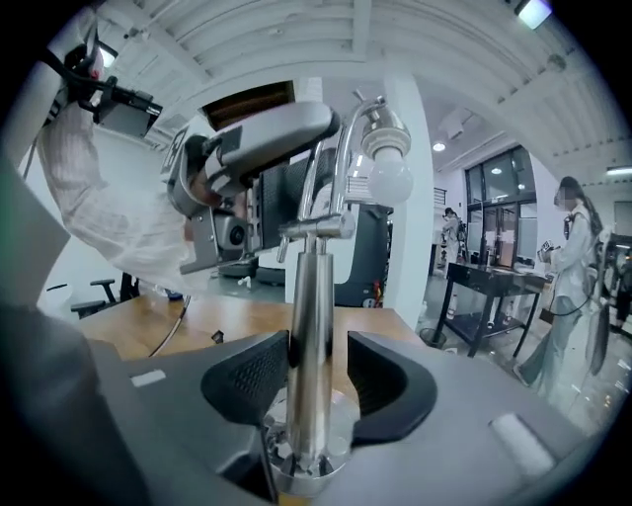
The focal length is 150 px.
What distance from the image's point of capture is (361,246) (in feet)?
4.383

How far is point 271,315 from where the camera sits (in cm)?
44.7

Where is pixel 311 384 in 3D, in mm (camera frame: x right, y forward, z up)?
(-3, 70, -74)

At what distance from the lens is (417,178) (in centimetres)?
80.7

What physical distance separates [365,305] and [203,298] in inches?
52.35

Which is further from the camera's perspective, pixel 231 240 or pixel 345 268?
pixel 345 268

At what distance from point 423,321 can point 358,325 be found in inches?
50.60

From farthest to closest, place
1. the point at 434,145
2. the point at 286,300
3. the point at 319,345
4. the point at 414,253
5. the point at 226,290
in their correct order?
the point at 434,145
the point at 226,290
the point at 286,300
the point at 414,253
the point at 319,345

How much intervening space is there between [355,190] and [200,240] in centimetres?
584.5

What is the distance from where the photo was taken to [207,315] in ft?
1.305

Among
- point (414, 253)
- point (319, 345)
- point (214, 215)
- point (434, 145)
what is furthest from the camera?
point (434, 145)

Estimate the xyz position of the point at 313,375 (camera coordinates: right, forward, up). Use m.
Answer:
(-0.002, 0.069, -0.066)

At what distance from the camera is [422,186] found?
81.1 cm

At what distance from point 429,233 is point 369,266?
0.610m

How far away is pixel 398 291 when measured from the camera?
0.926 metres

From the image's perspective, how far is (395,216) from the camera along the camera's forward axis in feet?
3.356

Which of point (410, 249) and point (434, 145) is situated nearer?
point (410, 249)

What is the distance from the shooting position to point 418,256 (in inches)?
34.58

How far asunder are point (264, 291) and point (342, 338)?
1.594 m

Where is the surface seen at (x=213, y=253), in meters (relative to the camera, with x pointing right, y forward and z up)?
(-0.088, 0.114, 0.002)

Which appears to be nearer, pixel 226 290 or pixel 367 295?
pixel 367 295

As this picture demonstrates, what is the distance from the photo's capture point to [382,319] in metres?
0.420

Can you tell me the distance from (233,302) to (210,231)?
0.494m
